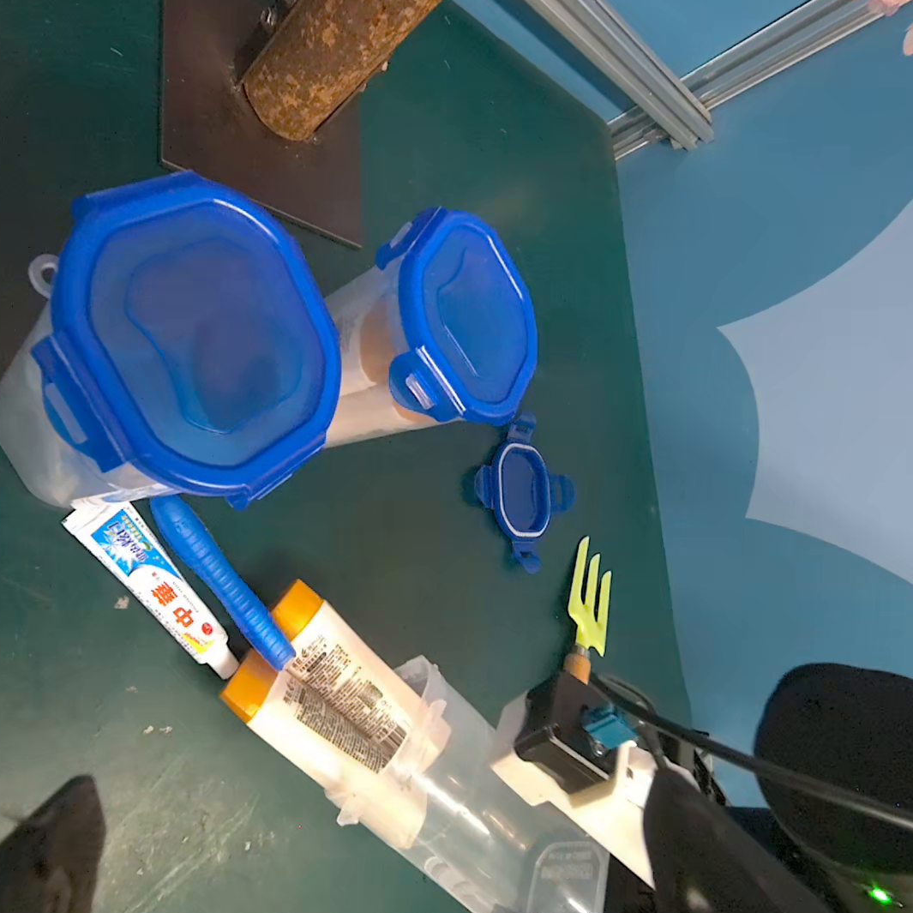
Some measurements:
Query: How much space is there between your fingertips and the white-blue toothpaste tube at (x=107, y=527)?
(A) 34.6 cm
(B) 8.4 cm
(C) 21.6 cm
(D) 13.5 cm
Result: (C)
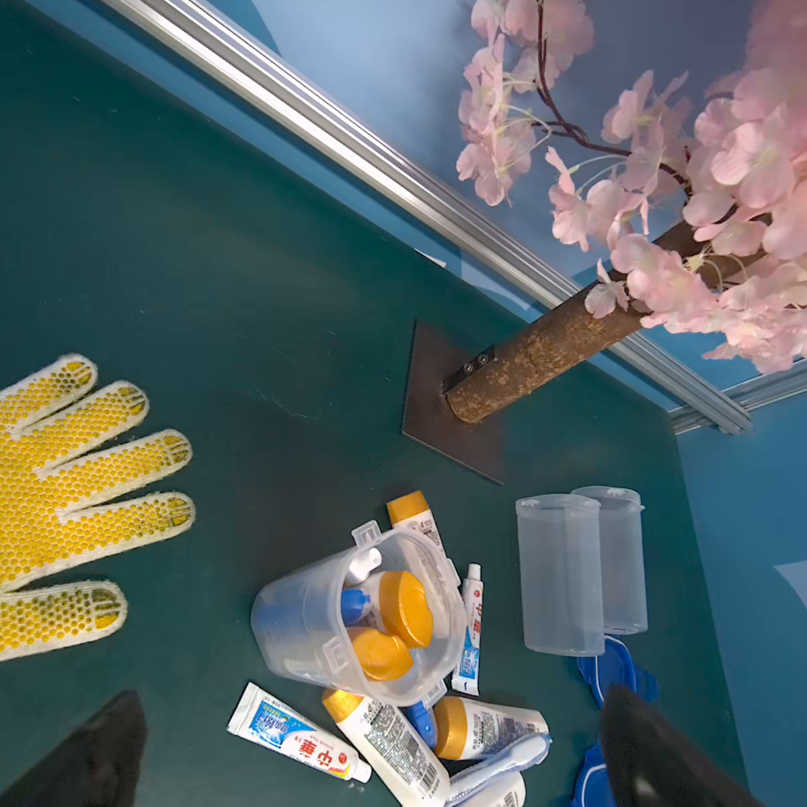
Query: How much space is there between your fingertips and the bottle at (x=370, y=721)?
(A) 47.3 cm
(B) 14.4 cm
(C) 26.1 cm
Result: (C)
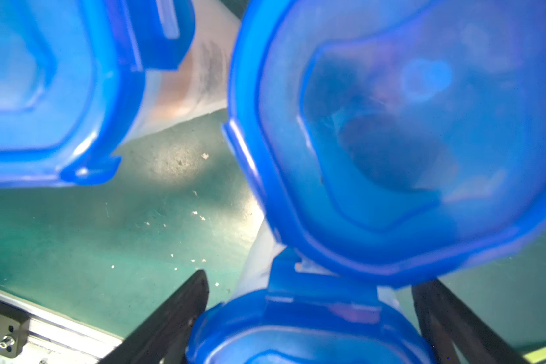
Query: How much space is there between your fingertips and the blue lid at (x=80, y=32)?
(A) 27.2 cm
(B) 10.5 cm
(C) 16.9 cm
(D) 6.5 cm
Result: (B)
